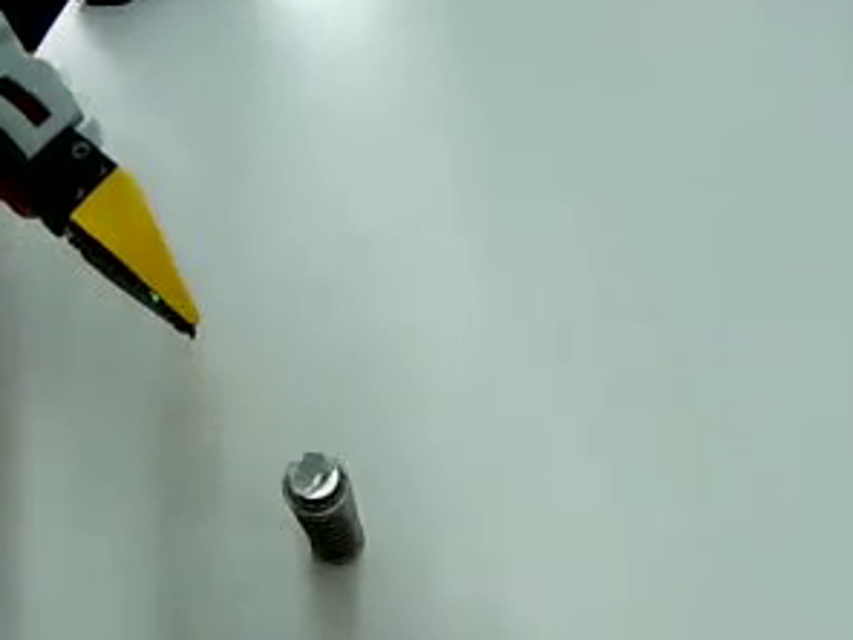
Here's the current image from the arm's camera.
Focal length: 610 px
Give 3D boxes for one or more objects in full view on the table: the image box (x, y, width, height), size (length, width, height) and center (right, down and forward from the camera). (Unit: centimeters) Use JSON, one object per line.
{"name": "metal screw", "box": [282, 453, 81, 112], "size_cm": [1.6, 1.3, 5.7], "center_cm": [-2.6, 5.3, 15.4]}

